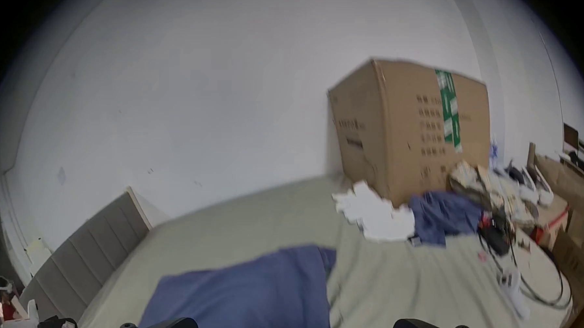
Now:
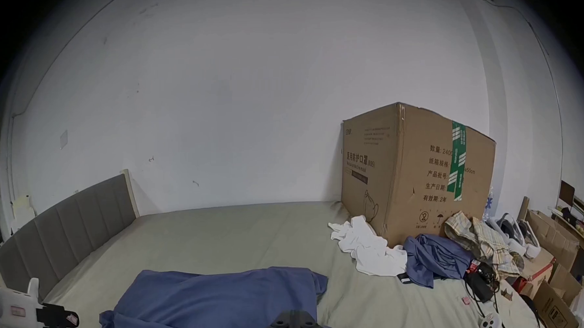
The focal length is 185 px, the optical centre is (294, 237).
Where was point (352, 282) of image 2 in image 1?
[361, 251]
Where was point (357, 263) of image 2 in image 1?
[365, 230]
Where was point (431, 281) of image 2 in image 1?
[442, 239]
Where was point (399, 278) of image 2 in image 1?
[409, 240]
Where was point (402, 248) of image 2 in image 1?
[408, 207]
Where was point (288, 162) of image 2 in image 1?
[282, 143]
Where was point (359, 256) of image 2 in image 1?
[365, 223]
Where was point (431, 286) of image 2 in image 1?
[444, 245]
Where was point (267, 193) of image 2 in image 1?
[268, 178]
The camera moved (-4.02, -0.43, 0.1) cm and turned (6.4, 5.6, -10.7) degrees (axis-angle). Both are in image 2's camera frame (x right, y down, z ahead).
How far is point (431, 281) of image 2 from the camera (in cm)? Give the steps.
In image 1: (442, 239)
Lens distortion: too large to triangulate
Estimated depth: about 43.5 cm
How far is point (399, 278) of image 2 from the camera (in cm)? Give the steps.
In image 1: (409, 240)
Lens distortion: too large to triangulate
Estimated depth: about 47.3 cm
